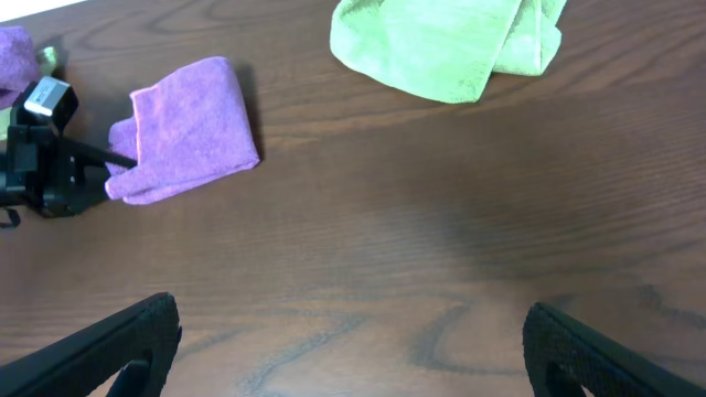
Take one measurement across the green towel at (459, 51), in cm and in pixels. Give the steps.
Actual span ~ 22.5 cm
Endpoints: (332, 51), (556, 51)
Span in the image = 556 - 332 = 224 px
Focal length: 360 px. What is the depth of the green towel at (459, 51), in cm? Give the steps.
Distance = focal length * actual span / span in the image = 360 * 22.5 / 224 = 36.2 cm
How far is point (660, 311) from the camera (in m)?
0.253
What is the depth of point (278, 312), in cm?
30.6
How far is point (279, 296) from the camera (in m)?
0.312
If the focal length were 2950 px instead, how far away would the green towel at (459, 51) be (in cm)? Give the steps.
Distance = focal length * actual span / span in the image = 2950 * 22.5 / 224 = 296.3 cm
